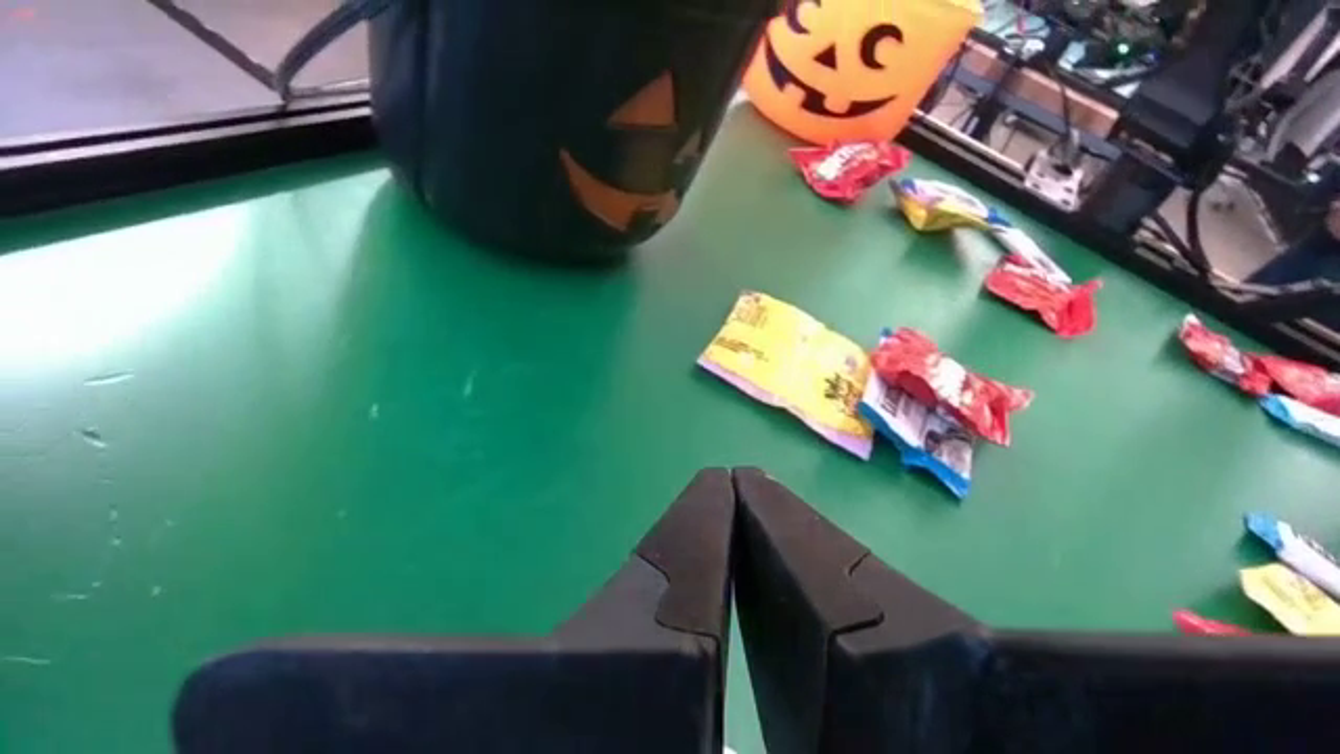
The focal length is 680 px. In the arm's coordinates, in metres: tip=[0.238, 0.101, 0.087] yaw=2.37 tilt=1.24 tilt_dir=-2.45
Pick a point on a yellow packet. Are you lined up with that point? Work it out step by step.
Yellow packet: pixel (775, 352)
Spot straight below the gripper: (598, 747)
Error right in the picture: about 0.064 m
Error up in the picture: about 0.175 m
Picture right, in the arm's axes = (cos(yaw), sin(yaw)) = (cos(2.37), sin(2.37)) = (-0.717, 0.697)
Picture up, in the arm's axes = (-sin(yaw), cos(yaw)) = (-0.697, -0.717)
Move = error right * picture right + error up * picture up = 0.064 * (-0.717, 0.697) + 0.175 * (-0.697, -0.717) = (-0.168, -0.081) m
Goal = tip + move = (0.238, 0.101) + (-0.168, -0.081) = (0.070, 0.020) m
Length of the move = sqrt((-0.168)^2 + (-0.081)^2) = 0.187 m
Lined up (within 0.02 m)? 0.187 >= 0.02, so no
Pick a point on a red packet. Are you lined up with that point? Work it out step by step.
Red packet: pixel (909, 363)
Spot straight below the gripper: (598, 747)
Error right in the picture: about 0.126 m
Error up in the picture: about 0.177 m
Picture right, in the arm's axes = (cos(yaw), sin(yaw)) = (cos(2.37), sin(2.37)) = (-0.717, 0.697)
Picture up, in the arm's axes = (-sin(yaw), cos(yaw)) = (-0.697, -0.717)
Move = error right * picture right + error up * picture up = 0.126 * (-0.717, 0.697) + 0.177 * (-0.697, -0.717) = (-0.214, -0.039) m
Goal = tip + move = (0.238, 0.101) + (-0.214, -0.039) = (0.024, 0.062) m
Length of the move = sqrt((-0.214)^2 + (-0.039)^2) = 0.218 m
Lined up (within 0.02 m)? 0.218 >= 0.02, so no
